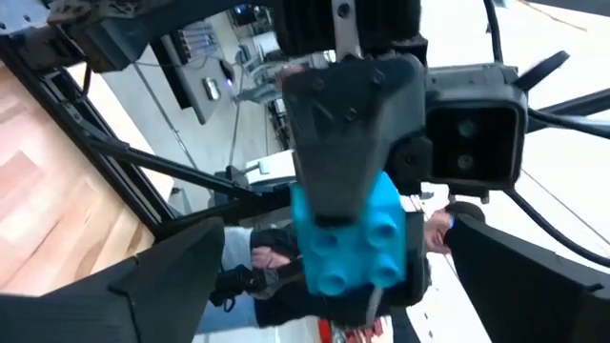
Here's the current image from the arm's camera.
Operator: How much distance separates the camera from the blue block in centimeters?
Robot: 9.2 cm.
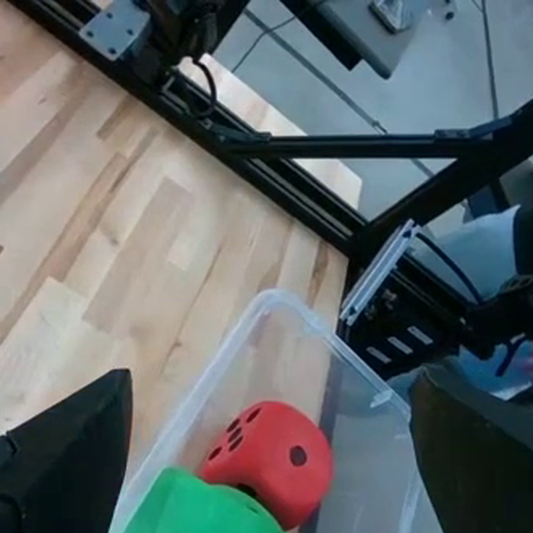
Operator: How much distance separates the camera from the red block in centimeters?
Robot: 41.2 cm.
